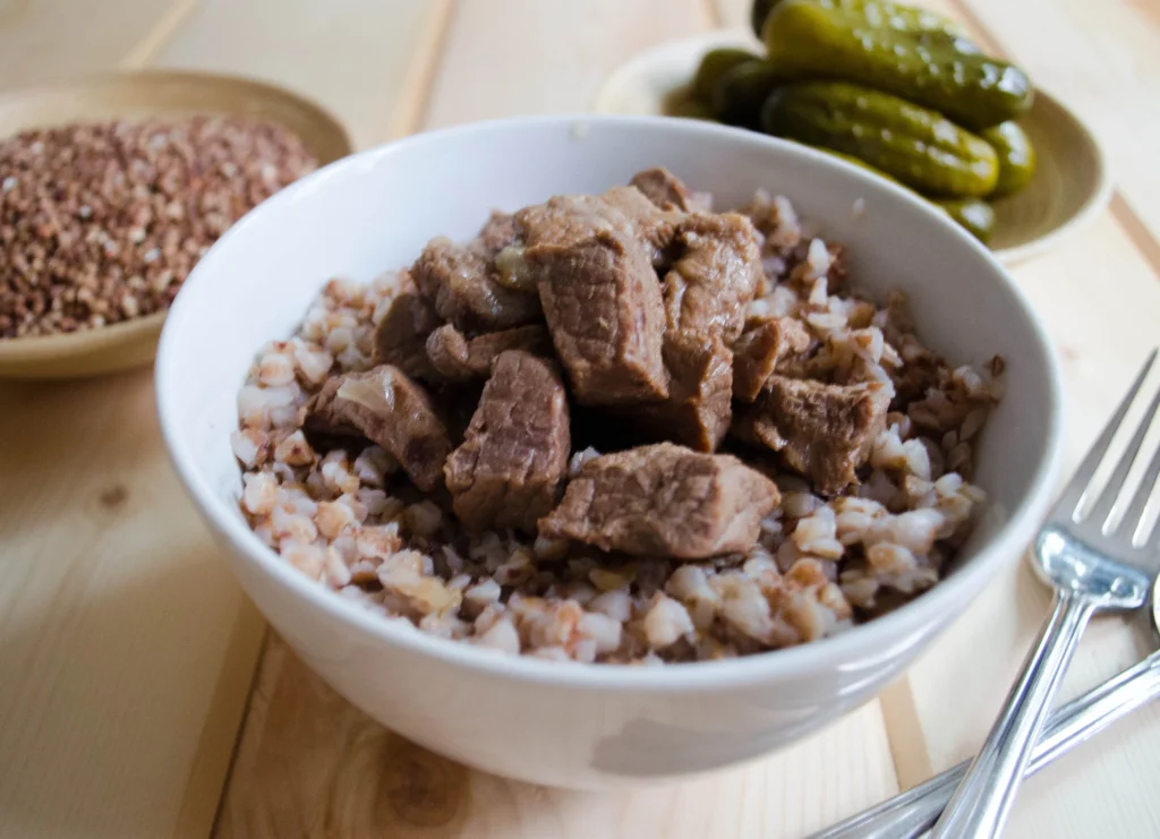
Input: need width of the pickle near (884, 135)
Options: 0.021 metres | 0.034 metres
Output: 0.021 metres
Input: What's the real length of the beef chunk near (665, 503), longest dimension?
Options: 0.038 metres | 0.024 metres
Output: 0.038 metres
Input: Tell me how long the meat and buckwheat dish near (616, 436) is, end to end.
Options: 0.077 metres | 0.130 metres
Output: 0.130 metres
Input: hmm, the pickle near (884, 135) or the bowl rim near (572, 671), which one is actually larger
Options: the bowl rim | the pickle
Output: the bowl rim
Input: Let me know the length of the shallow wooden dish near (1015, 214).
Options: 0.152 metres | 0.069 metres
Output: 0.152 metres
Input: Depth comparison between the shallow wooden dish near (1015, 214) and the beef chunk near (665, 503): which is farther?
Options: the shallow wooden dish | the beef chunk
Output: the shallow wooden dish
